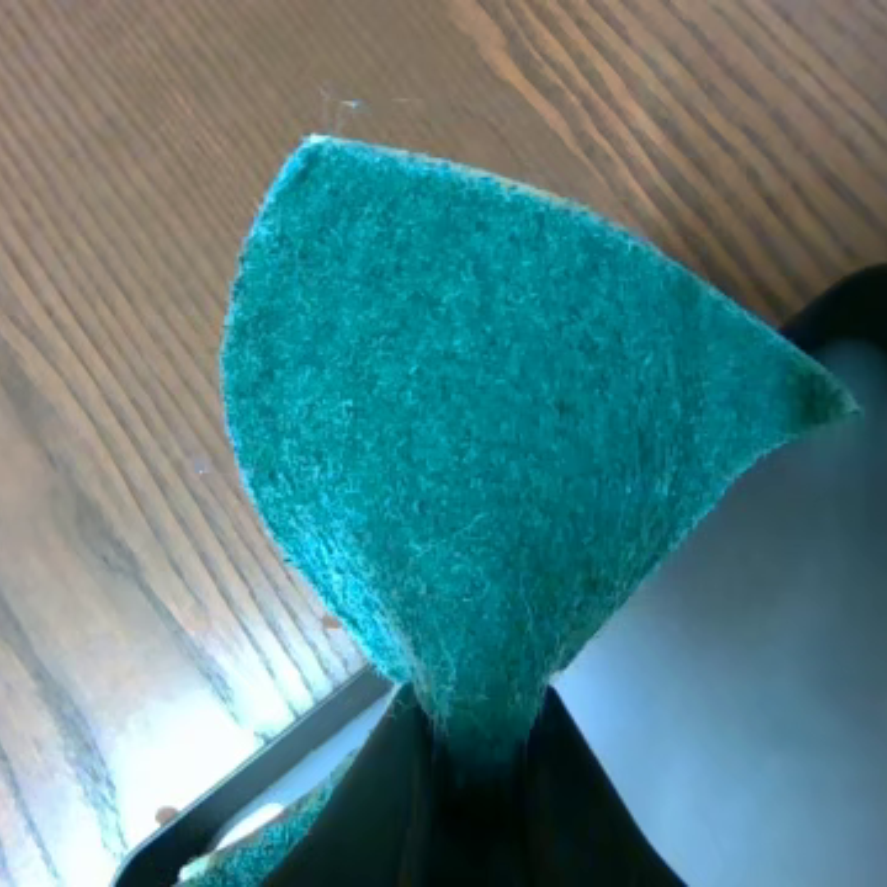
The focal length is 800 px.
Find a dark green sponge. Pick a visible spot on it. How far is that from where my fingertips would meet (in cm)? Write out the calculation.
Where the fingertips would meet: pixel (468, 728), depth ~ 9.5 cm
Dark green sponge: pixel (506, 392), depth ~ 8.3 cm
Ahead = object depth - fingertip depth = 8.3 - 9.5 = -1.2 cm
Right of the fingertips ~ 0.4 cm
Down from the fingertips ~ -3.9 cm
Total distance = sqrt(ahead**2 + right**2 + down**2) = sqrt((-1.2)**2 + 0.4**2 + (-3.9)**2) = 4.1 cm
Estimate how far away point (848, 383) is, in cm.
22.9
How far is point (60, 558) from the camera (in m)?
0.24
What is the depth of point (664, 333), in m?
0.09
